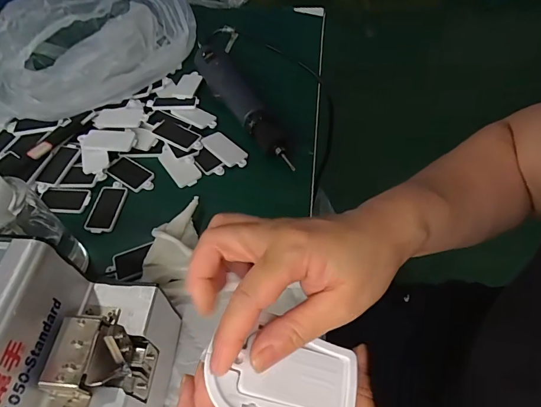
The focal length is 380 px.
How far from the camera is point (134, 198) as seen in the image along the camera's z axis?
455mm

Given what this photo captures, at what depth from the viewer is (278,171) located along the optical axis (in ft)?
1.483

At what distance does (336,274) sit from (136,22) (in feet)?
1.710

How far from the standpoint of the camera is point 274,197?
1.475 feet

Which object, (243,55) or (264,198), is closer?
(264,198)

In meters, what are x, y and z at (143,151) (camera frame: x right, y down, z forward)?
(-0.163, -0.067, 0.490)

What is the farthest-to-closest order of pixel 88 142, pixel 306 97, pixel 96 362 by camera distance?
pixel 306 97 > pixel 88 142 > pixel 96 362

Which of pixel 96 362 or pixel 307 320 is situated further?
pixel 96 362

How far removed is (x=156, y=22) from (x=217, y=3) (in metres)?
1.691

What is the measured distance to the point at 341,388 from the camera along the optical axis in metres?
0.226

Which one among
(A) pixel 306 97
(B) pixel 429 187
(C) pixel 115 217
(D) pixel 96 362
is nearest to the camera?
(D) pixel 96 362

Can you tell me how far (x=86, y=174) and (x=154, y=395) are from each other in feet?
0.904

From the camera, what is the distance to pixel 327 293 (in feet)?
0.717

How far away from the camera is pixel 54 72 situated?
50.7 centimetres

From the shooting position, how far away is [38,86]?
491 millimetres

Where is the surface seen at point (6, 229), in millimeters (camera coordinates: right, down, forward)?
(-234, 23, 340)

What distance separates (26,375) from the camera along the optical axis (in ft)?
0.779

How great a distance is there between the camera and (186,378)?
23.9 centimetres

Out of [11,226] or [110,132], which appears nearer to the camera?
[11,226]

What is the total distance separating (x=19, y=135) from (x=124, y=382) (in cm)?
41.2

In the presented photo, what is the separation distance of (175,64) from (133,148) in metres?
0.180

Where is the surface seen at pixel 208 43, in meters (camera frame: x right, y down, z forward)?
(-0.092, -0.239, 0.572)

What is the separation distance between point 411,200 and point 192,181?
0.277 m
